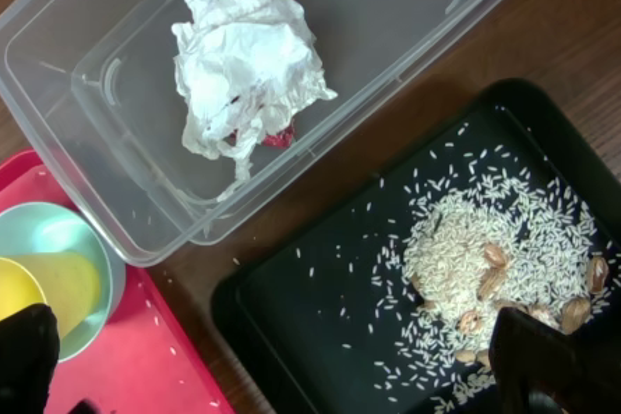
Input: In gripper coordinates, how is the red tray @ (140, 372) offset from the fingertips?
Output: Left: 10.9 cm / down: 23.6 cm / forward: 18.8 cm
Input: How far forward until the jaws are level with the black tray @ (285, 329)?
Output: ~19.2 cm
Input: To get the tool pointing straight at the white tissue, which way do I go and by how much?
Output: Left: 2.0 cm / up: 0.5 cm
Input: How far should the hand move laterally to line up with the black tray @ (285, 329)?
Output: Right: 0.8 cm
